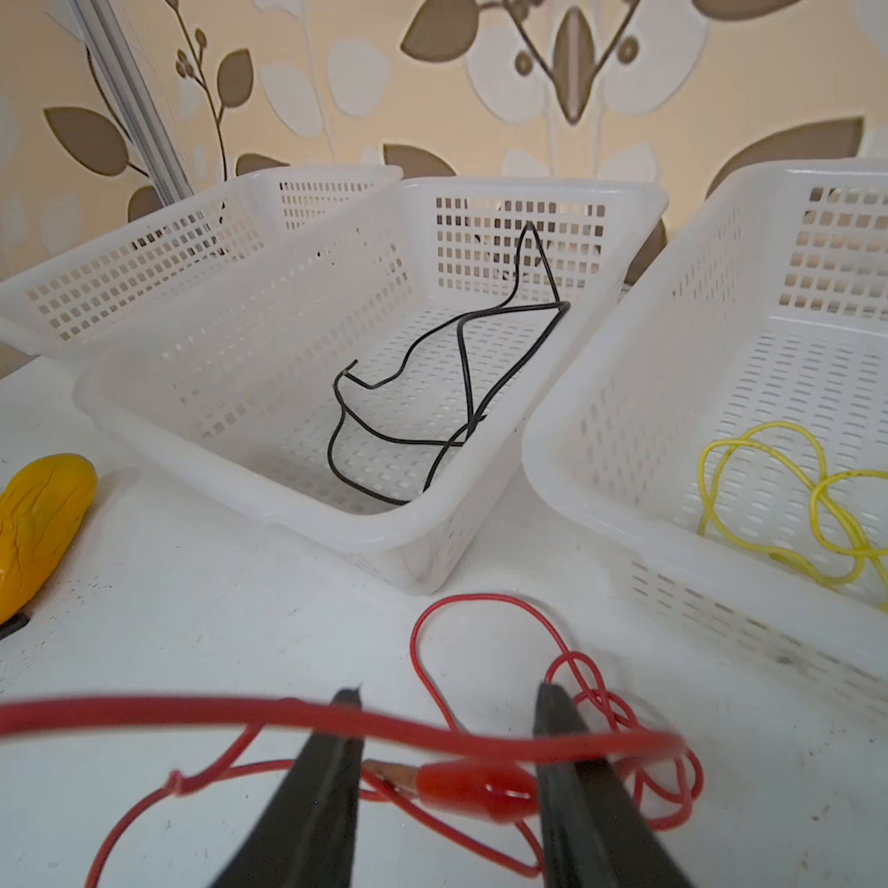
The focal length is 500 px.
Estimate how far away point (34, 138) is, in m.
0.602
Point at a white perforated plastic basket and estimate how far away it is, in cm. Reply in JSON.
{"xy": [57, 309], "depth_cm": 48.6}
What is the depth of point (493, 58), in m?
0.445
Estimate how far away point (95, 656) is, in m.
0.282
